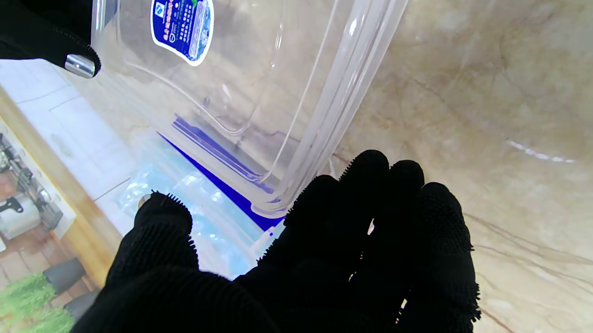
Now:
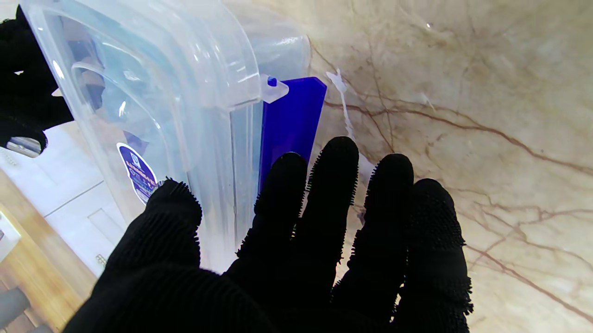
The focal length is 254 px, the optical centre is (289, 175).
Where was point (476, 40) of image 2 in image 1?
[408, 129]
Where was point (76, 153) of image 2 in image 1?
[118, 145]
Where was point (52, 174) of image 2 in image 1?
[99, 164]
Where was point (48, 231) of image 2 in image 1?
[98, 213]
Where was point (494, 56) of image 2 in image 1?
[419, 141]
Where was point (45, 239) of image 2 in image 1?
[96, 219]
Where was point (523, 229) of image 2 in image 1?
hidden
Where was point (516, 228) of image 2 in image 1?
hidden
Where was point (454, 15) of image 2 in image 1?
[394, 112]
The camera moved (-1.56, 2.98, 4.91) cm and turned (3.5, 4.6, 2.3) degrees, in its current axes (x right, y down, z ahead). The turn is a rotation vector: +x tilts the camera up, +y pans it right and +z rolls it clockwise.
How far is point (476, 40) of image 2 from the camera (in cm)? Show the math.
Same point in image 1: (408, 129)
Lens distortion: small
Corrected for the turn = (408, 129) rotated by (-3.5, -4.6, -2.3) degrees = (381, 142)
Disparity in y = 142 - 40 = 102 px
Pixels from centre = 142 - 175 = -33 px
Depth = (focal length · move down - pixels from centre · move ahead) / disparity = (254 · 2.98 - (-33) · 4.91) / 102 = (756.92 - (-162.03)) / 102 = 918.95 / 102 = 9.0 cm
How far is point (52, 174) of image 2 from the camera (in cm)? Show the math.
Same point in image 1: (99, 164)
Lens distortion: small
Corrected for the turn = (99, 164) rotated by (-3.5, -4.6, -2.3) degrees = (65, 188)
Disparity in y = 188 - 174 = 14 px
Pixels from centre = 188 - 175 = 13 px
Depth = (focal length · move down - pixels from centre · move ahead) / disparity = (254 · 2.98 - 13 · 4.91) / 14 = (756.92 - 63.83) / 14 = 693.09 / 14 = 49.5 cm
